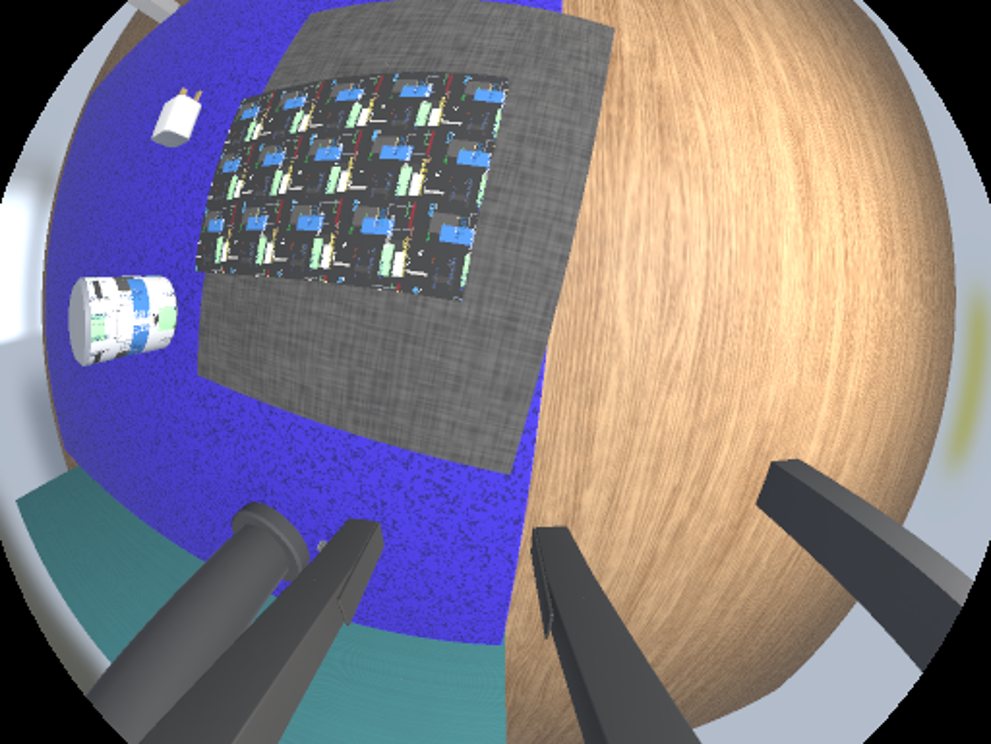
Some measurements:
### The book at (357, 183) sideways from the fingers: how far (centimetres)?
Left by 8 centimetres.

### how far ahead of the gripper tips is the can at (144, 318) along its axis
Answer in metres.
0.09 metres.

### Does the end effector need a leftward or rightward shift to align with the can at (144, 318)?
Left.

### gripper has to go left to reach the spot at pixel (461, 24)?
Yes.

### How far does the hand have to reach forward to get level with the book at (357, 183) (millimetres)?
119 millimetres.

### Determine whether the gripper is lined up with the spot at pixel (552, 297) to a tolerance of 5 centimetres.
No.

